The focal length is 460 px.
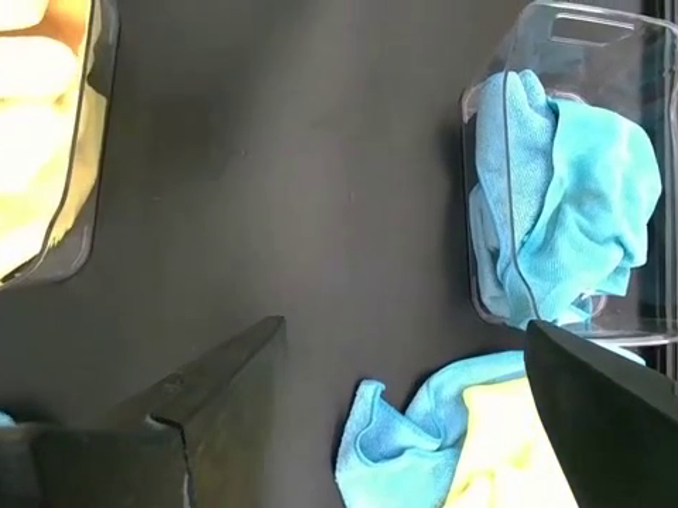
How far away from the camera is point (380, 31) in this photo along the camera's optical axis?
1.364 feet

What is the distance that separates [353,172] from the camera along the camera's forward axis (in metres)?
0.394

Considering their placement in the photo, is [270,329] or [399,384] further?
[399,384]

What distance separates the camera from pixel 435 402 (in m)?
0.372

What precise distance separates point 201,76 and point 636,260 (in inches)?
15.00

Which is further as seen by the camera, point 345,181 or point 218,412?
point 345,181

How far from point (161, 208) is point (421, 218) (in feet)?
0.700

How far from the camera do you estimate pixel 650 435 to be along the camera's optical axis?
64 mm

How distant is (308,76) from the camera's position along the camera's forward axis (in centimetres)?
39.6

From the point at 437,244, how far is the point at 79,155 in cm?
28.3

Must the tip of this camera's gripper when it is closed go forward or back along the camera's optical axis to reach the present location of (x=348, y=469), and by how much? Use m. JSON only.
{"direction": "forward", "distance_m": 0.232}

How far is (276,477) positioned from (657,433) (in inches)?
13.20

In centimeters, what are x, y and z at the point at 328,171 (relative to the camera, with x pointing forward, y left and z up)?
(38.9, 0.8, 7.0)

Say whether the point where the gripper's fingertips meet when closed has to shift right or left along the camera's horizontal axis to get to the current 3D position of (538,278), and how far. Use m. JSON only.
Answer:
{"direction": "right", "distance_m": 0.133}

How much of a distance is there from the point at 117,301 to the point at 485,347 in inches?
11.85

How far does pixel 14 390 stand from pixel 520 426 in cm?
37.7

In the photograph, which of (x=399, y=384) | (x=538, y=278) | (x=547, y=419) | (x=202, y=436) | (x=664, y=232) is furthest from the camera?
(x=664, y=232)

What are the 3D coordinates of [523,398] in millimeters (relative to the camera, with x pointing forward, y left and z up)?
(373, -155, -122)

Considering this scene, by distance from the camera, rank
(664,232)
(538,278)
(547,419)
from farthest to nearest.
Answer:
(664,232), (538,278), (547,419)

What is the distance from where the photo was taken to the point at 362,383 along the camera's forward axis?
0.364 m

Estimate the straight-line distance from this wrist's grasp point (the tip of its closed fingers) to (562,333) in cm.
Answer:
3.3

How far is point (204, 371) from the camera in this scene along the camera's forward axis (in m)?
0.075

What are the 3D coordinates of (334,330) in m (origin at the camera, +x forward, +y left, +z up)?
(0.373, 0.003, -0.063)

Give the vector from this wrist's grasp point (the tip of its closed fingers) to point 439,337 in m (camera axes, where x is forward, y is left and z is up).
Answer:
(0.283, -0.070, -0.054)

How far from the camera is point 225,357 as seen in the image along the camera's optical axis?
3.16 inches

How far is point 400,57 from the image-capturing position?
16.40 inches

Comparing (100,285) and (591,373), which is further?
(100,285)
